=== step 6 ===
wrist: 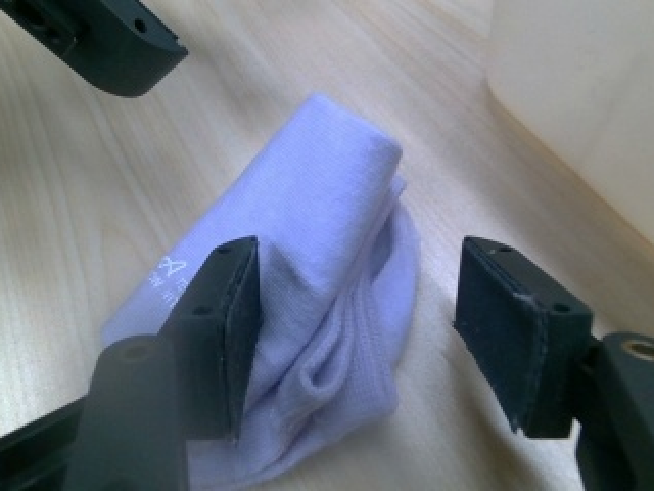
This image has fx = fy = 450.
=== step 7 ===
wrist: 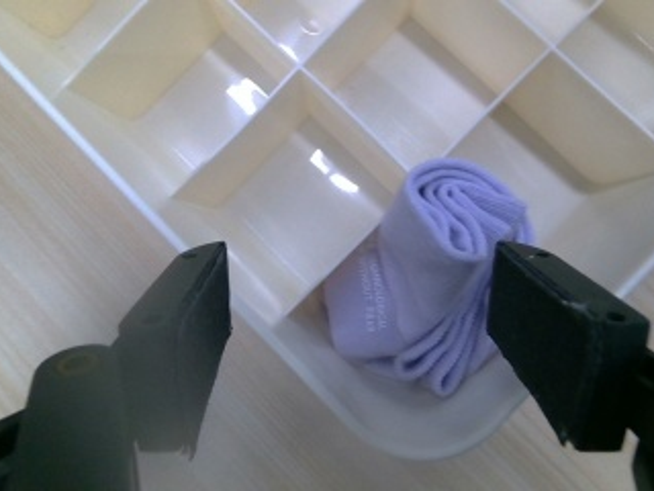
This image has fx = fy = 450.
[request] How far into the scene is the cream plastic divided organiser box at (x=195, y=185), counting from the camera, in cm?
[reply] 15.7
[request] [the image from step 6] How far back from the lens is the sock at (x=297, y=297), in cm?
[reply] 8.6
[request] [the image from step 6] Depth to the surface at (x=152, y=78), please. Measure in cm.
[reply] 10.5
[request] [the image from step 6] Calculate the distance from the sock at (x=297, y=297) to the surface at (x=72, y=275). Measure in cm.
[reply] 9.5
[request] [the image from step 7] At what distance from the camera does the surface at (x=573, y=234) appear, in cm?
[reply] 17.8
